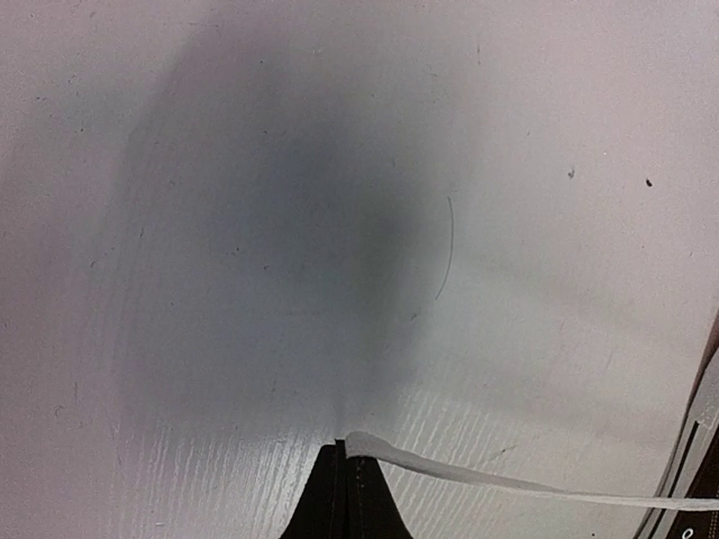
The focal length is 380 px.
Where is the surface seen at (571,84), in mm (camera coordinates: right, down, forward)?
(98, -78, 137)

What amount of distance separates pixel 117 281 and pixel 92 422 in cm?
5.4

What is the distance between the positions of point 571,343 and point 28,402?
8.56 inches

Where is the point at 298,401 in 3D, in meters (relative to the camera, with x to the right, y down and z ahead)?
(-0.017, 0.046, 0.120)

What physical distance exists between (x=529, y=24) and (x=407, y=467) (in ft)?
0.624

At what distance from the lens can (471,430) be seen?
0.133 metres

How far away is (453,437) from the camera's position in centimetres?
13.1

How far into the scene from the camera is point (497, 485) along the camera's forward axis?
0.137 metres

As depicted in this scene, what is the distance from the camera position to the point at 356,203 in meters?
0.121

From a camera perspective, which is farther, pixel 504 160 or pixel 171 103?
pixel 504 160

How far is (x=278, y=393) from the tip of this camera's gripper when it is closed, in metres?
0.036

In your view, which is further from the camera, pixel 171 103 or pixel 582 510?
pixel 582 510

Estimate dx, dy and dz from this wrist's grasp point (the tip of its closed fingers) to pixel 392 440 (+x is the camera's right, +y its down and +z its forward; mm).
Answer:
(15, 12, 33)

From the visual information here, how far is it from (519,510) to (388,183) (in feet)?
0.515

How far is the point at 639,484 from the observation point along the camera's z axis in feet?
0.522

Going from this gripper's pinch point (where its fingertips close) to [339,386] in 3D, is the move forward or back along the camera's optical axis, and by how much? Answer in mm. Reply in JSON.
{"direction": "forward", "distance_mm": 29}

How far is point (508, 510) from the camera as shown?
0.456 feet

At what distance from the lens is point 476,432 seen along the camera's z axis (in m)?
0.133

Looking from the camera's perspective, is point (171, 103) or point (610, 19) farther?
point (610, 19)

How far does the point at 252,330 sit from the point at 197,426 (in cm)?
4.0

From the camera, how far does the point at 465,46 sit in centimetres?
12.7

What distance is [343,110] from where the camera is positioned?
12.0cm

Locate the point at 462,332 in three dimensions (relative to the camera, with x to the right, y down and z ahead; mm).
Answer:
(40, 25, 130)

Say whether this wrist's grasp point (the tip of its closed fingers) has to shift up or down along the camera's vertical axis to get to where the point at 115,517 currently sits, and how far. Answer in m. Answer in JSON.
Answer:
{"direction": "down", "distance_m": 0.049}

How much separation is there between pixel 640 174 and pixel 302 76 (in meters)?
0.162
